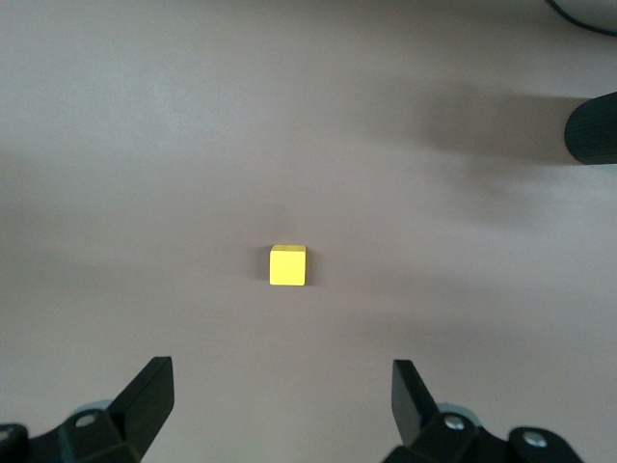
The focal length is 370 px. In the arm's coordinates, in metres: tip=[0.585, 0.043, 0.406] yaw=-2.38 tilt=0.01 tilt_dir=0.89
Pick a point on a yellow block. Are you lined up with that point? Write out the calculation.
Yellow block: at (287, 258)
Going straight down, the gripper lands at: (304, 240)
Offset right in the image ≈ -0.022 m
Offset up in the image ≈ -0.018 m
Image right, in the arm's axes = (cos(yaw), sin(yaw)) = (cos(-2.38), sin(-2.38)) = (-0.724, -0.690)
Image up, in the arm's axes = (-sin(yaw), cos(yaw)) = (0.690, -0.724)
Move = offset right · image right + offset up · image up = -0.022 · (-0.724, -0.690) + (-0.018) · (0.690, -0.724) = (0.004, 0.028) m
New position = tip + move = (0.585, 0.043) + (0.004, 0.028) = (0.589, 0.071) m
Length of the move = √(0.004² + 0.028²) = 0.028 m
Lined up (within 0.02 m)? 0.028 ≥ 0.02, so no
